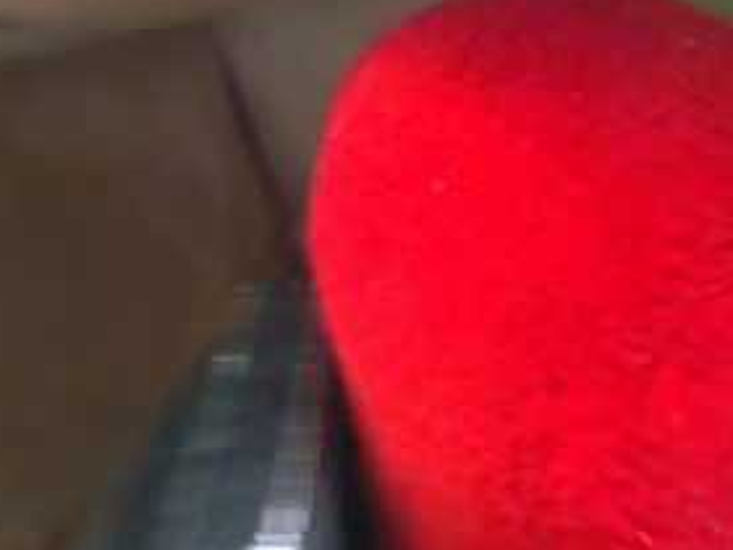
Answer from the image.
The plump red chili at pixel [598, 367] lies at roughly 0.06 metres from the camera.
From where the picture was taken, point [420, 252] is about 0.06 metres away.
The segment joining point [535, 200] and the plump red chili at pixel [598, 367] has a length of 0.01 metres.
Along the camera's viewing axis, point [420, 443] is 0.06 metres out.
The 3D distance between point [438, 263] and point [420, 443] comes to 0.01 metres.
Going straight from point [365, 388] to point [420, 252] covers 0.01 metres.
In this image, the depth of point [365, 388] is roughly 0.07 metres.
